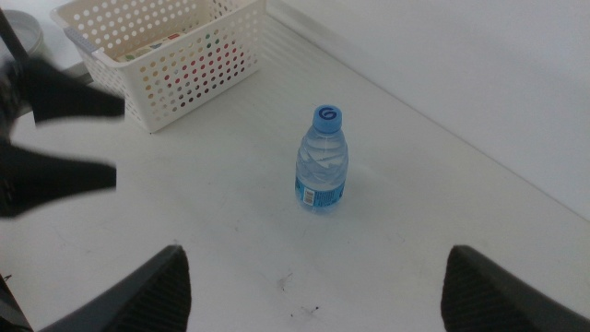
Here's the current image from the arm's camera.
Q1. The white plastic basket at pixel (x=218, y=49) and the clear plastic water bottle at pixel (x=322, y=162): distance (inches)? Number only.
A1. 10.6

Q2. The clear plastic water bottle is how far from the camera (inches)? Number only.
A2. 19.1

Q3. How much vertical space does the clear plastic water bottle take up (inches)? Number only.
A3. 6.8

